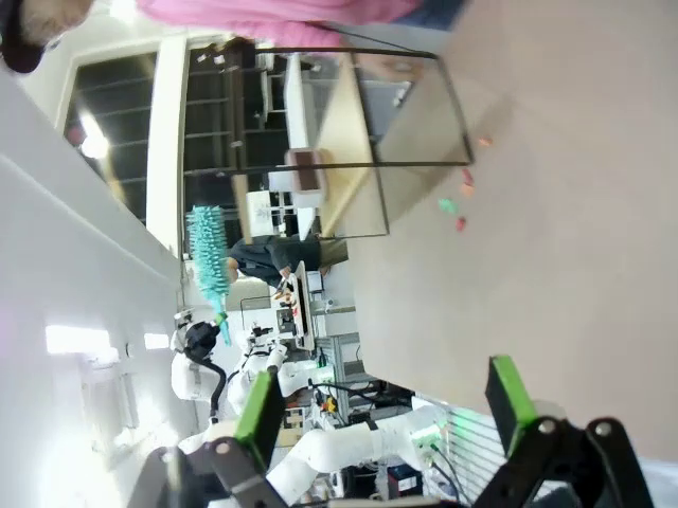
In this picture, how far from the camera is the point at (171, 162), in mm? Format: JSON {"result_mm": 4955}
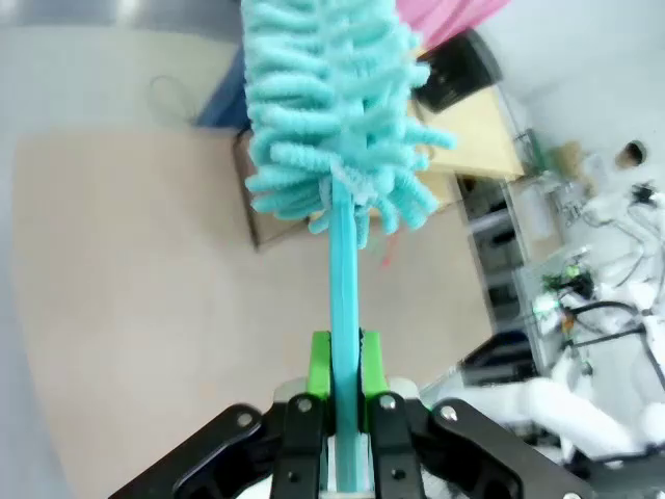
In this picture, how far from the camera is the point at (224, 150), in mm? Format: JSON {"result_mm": 657}
